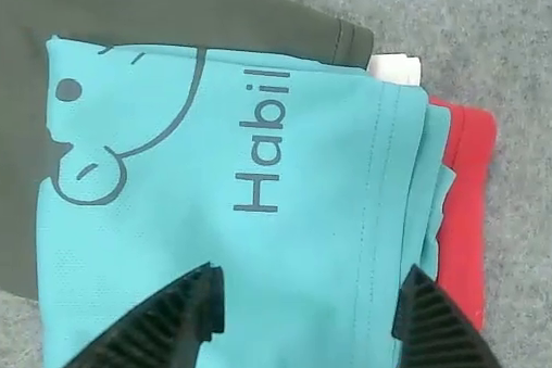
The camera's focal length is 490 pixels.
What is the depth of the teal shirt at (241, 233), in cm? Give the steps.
Actual span ≈ 16.4 cm
Edges: (37, 214), (424, 251)
Apparent span = √((424 − 37)² + (251 − 214)²) = 389 px
Distance from the camera = focal length × actual span ÷ apparent span = 490 × 16.4 ÷ 389 = 20.7 cm
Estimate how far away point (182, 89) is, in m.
0.200
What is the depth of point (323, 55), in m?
0.225
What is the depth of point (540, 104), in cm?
28.2
